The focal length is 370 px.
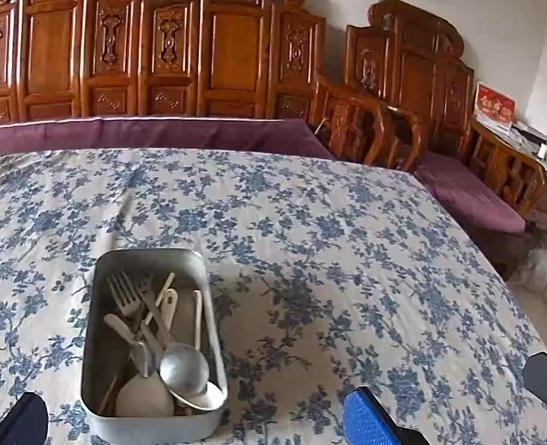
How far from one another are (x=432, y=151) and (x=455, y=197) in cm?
55.2

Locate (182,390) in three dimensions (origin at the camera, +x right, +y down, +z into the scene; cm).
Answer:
(-7.7, 14.7, 29.3)

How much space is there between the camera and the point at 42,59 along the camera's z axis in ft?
3.672

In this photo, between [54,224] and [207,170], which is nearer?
[54,224]

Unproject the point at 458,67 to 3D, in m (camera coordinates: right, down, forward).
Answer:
(0.915, -0.771, 1.515)

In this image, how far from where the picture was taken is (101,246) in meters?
0.465

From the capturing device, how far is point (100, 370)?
1.000 ft

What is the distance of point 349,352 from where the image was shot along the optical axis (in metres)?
0.404

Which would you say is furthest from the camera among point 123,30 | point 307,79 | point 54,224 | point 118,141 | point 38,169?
point 307,79

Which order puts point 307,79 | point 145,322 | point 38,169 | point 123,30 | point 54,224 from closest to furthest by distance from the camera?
1. point 145,322
2. point 54,224
3. point 38,169
4. point 123,30
5. point 307,79

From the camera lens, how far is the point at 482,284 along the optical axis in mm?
595

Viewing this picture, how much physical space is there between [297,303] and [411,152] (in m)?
0.746

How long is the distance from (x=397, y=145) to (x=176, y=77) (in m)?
0.812

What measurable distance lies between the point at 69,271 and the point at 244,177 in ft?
1.283

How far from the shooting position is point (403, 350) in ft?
1.391

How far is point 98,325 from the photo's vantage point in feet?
1.109

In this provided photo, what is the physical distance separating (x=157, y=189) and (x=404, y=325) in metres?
0.451

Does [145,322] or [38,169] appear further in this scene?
[38,169]

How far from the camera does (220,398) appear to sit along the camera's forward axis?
281mm

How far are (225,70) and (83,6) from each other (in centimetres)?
60.4

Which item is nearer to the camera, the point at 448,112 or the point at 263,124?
the point at 263,124

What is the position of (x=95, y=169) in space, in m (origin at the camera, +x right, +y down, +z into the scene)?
(-0.335, -0.112, 0.651)

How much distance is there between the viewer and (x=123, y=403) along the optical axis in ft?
0.900
